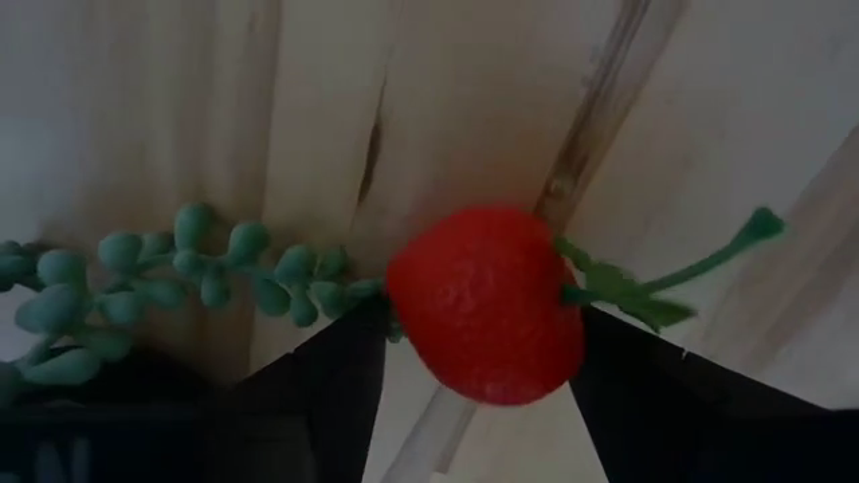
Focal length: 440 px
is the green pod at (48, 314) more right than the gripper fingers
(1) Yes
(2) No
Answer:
(2)
